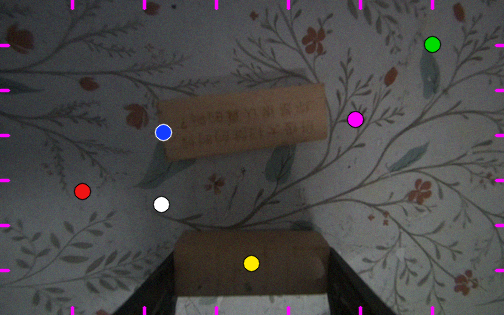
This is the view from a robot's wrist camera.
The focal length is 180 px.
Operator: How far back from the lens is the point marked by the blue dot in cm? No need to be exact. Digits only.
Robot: 8
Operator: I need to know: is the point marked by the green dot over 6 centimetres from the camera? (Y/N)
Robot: Y.
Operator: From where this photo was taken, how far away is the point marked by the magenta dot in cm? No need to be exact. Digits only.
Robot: 10
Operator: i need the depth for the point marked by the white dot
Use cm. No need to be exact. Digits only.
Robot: 9
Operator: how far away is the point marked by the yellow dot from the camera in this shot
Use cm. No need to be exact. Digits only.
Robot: 8
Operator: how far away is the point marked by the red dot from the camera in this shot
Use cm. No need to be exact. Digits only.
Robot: 9
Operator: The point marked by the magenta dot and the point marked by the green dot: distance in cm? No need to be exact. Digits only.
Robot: 6
